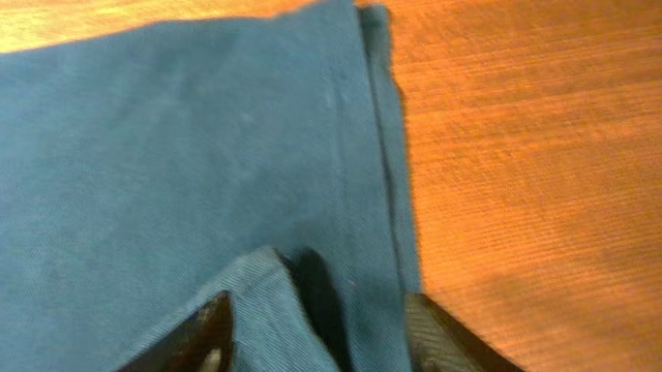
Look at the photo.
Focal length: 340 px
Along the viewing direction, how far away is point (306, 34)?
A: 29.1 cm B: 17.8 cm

B: 17.8 cm

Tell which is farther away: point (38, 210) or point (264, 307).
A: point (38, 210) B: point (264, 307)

A: point (38, 210)

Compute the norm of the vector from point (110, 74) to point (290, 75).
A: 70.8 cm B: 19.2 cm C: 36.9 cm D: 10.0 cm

D: 10.0 cm

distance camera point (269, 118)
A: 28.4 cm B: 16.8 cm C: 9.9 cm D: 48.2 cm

B: 16.8 cm

